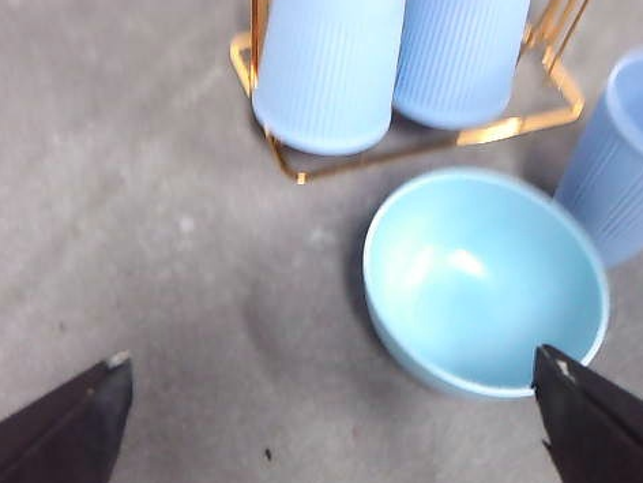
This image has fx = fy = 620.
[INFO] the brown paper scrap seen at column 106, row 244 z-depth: not found
